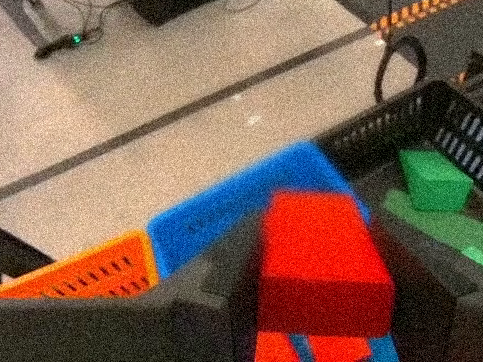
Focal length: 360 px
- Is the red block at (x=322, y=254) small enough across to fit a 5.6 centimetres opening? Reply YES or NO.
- YES
